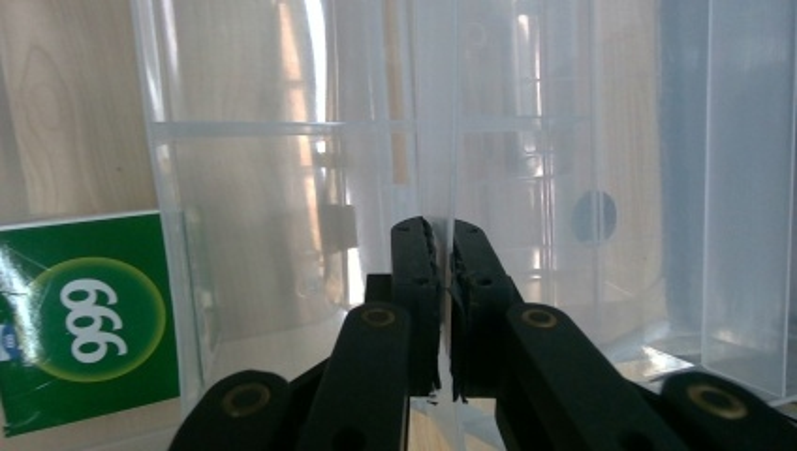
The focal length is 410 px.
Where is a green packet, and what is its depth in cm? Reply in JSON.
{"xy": [87, 324], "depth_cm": 17.2}
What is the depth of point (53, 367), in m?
0.17
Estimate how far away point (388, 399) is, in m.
0.06
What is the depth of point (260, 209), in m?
0.26
